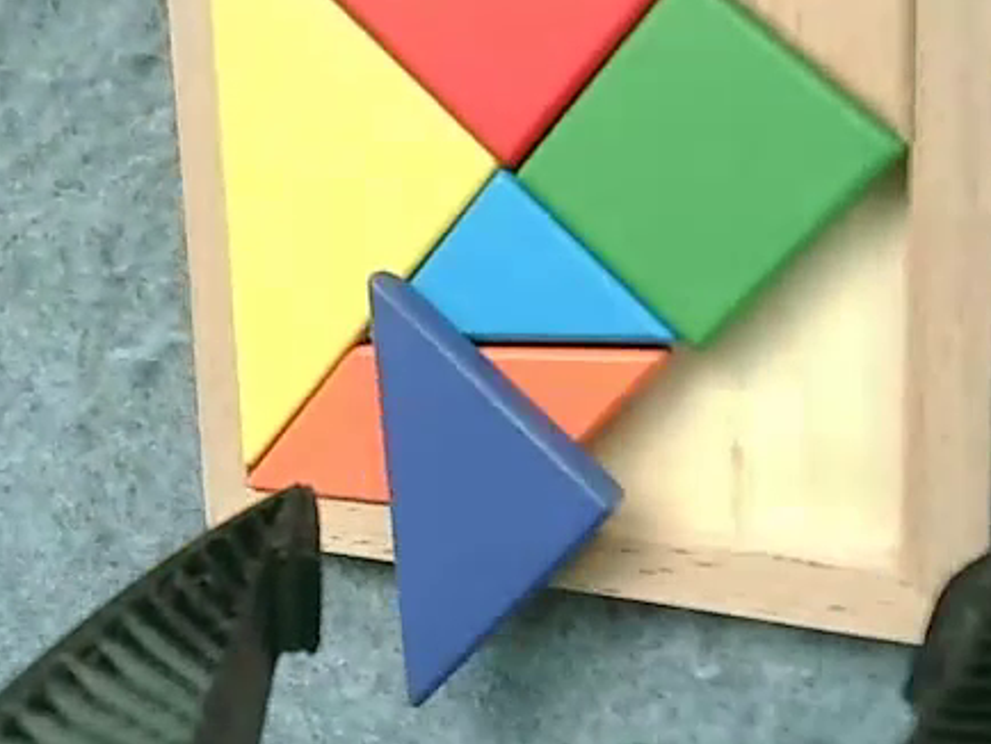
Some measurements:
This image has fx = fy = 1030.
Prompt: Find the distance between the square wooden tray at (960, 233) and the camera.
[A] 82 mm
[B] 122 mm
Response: B

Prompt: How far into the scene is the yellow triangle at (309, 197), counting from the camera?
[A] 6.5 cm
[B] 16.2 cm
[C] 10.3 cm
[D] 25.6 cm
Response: B

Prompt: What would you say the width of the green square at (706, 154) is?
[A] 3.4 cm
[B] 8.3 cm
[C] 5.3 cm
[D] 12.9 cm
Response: A

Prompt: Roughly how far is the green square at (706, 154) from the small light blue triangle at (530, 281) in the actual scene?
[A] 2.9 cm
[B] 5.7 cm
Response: A

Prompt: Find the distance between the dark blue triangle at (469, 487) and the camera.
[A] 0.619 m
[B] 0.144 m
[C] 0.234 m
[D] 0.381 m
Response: B

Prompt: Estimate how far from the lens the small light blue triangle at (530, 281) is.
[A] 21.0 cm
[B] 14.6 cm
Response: B

